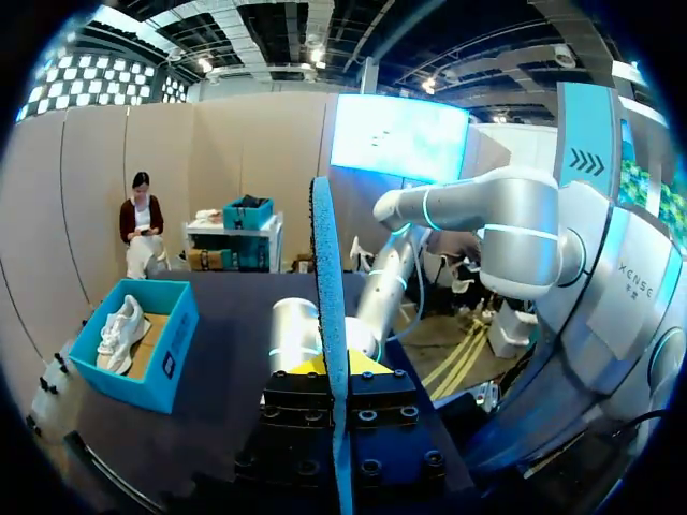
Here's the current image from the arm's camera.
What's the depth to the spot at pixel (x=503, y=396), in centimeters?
57.7 cm
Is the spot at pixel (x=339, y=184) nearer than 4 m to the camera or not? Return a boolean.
True
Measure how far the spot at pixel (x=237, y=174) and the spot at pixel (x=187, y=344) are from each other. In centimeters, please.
199.1 cm
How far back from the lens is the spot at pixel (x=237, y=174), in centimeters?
202.0 cm
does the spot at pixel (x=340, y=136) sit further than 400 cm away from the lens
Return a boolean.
False
